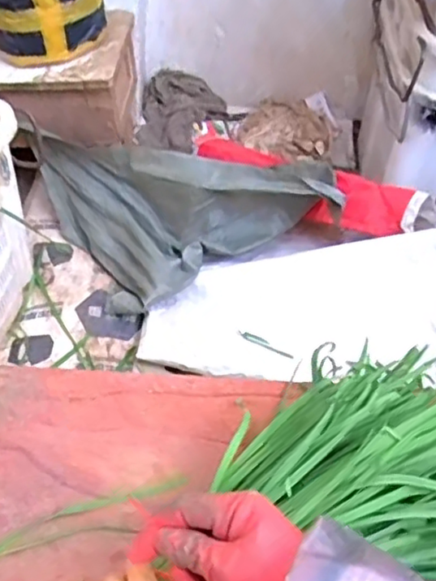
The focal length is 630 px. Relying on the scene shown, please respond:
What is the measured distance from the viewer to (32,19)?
128.8 centimetres

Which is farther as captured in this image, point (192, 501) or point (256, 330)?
point (256, 330)

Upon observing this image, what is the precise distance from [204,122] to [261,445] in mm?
1331

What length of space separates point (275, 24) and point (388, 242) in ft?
2.556

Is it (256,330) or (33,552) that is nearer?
(33,552)

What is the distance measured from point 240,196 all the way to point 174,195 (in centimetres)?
13.7

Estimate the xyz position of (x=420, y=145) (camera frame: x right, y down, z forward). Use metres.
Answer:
(0.407, -0.286, 1.355)

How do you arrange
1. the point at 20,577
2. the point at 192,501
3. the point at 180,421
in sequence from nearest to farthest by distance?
the point at 192,501
the point at 20,577
the point at 180,421

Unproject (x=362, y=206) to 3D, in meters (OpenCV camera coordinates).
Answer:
(0.283, -0.160, 1.298)

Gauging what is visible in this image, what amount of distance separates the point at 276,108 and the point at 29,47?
749mm

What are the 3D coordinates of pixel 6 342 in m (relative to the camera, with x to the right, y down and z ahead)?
(-0.396, 0.099, 1.175)

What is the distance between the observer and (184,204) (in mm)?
1326

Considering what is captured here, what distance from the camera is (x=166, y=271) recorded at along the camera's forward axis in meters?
1.231

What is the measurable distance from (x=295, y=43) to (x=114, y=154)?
0.678m

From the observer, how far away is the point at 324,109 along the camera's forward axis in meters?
1.883

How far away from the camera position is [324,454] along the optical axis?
0.521 m

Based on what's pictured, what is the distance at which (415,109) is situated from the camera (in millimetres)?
1303

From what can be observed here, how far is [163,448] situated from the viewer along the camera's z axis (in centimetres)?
61.5

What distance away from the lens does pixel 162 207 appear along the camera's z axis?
4.434 feet

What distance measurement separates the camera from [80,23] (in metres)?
1.344

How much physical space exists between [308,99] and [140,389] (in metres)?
1.410

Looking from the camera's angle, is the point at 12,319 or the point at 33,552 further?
the point at 12,319

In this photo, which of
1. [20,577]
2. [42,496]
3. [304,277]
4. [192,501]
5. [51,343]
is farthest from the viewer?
[304,277]
